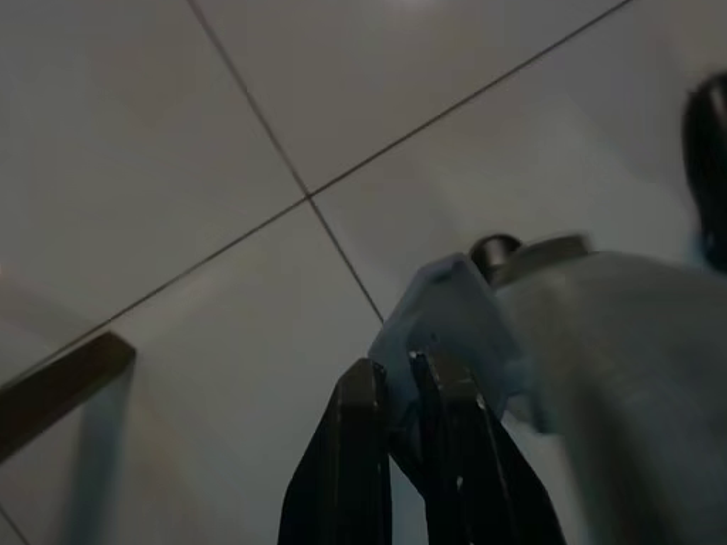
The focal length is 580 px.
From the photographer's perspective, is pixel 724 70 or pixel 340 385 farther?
pixel 724 70

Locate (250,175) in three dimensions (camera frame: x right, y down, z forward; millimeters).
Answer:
(-116, -100, 596)

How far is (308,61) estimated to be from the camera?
1.912 feet

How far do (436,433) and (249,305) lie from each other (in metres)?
0.559

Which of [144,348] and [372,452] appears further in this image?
[144,348]

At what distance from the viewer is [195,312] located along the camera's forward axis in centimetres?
63.4

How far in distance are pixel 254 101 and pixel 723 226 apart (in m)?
0.469

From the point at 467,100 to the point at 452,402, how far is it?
1.757 feet

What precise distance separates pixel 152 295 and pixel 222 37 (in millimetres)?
280

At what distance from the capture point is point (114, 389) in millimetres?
657

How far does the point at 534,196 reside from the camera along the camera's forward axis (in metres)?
0.586

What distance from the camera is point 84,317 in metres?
0.642

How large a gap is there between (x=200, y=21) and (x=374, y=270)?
0.302 m

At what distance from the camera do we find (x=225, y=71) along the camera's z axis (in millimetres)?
577

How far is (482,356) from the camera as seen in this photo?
0.127 meters

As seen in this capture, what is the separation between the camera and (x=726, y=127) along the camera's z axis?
54.6cm

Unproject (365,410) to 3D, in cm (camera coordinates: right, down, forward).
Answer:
(0.0, 2.1, 8.6)

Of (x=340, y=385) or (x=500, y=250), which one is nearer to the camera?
(x=340, y=385)

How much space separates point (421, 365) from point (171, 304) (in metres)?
0.579

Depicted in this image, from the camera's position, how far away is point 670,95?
56.8 centimetres

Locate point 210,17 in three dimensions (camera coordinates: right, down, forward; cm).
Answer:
(-15.0, -25.1, 57.4)
